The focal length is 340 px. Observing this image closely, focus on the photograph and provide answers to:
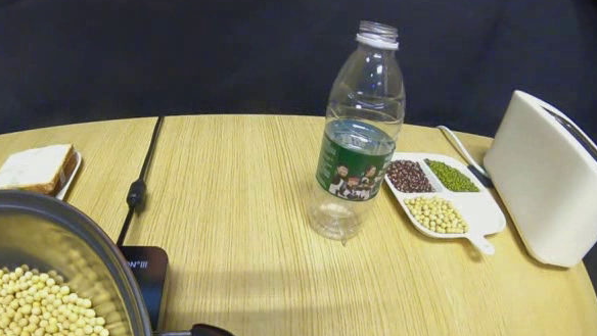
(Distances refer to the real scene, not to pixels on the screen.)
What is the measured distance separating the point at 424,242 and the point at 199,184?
0.852ft

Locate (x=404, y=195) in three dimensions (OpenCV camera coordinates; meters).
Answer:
(0.123, 0.030, 0.364)

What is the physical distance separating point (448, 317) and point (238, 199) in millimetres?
253

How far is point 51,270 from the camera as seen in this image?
0.484 feet

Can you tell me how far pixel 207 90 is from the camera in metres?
0.531

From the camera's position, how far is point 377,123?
0.241 metres

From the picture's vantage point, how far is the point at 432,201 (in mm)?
361

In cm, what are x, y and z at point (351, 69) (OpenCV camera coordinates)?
(4.3, -8.1, 23.1)

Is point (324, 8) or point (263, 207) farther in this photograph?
point (324, 8)

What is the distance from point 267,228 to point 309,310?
4.16 inches

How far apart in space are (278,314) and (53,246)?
0.578ft

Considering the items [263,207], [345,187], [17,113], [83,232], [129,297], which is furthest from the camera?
[17,113]

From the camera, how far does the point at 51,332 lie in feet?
0.386

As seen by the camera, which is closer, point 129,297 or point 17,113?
point 129,297

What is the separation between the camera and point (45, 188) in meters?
0.268

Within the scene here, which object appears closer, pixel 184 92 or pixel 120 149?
pixel 120 149

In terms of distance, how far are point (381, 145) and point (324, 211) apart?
0.094m

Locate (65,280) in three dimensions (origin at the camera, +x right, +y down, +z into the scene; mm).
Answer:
(-136, 74, 147)

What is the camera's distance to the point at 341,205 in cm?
29.0

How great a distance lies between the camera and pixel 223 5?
451mm

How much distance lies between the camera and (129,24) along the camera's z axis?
1.358 ft

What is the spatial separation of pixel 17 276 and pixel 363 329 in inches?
10.28

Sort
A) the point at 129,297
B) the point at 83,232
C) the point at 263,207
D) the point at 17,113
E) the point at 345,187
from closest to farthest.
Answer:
the point at 129,297 → the point at 83,232 → the point at 345,187 → the point at 263,207 → the point at 17,113
